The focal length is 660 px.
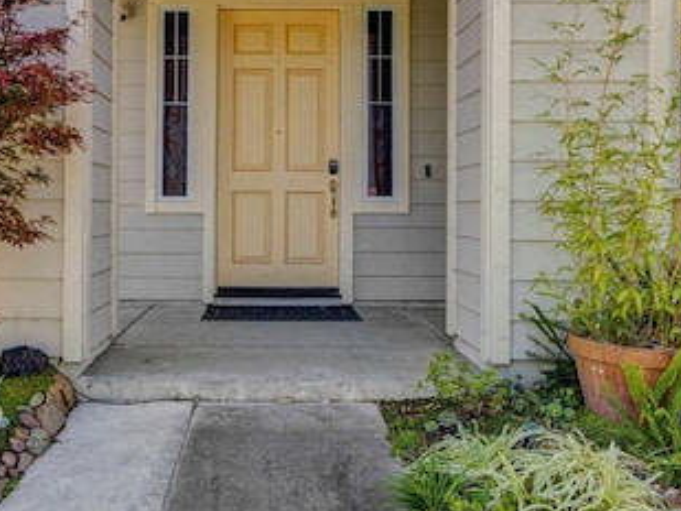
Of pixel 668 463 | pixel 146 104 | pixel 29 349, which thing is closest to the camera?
pixel 668 463

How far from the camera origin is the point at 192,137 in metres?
4.86

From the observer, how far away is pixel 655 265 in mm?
3003

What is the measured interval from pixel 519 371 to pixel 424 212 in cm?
195

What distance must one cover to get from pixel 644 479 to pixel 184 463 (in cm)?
165

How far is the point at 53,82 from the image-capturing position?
8.41ft

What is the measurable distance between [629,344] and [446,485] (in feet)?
3.68

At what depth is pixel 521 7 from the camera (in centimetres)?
322

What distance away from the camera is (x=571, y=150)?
10.4 ft

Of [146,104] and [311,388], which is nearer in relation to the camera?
[311,388]

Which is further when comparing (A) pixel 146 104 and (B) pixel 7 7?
(A) pixel 146 104

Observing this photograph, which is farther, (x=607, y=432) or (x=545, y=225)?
(x=545, y=225)

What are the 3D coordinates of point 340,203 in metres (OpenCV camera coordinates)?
(-0.02, -0.40, 5.01)

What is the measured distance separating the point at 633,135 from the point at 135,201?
3.34 metres

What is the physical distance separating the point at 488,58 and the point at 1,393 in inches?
107

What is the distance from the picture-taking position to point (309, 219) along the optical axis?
5.09 meters

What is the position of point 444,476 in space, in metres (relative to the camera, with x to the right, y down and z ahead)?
(0.34, 0.75, 2.37)

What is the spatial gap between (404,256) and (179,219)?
67.6 inches

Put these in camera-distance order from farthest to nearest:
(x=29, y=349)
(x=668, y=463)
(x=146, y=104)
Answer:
(x=146, y=104), (x=29, y=349), (x=668, y=463)

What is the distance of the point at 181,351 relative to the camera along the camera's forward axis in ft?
11.9

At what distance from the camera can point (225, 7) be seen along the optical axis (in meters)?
4.85

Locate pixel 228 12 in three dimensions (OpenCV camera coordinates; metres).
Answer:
(-0.87, -1.88, 4.89)

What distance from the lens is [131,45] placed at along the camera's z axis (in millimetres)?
4770
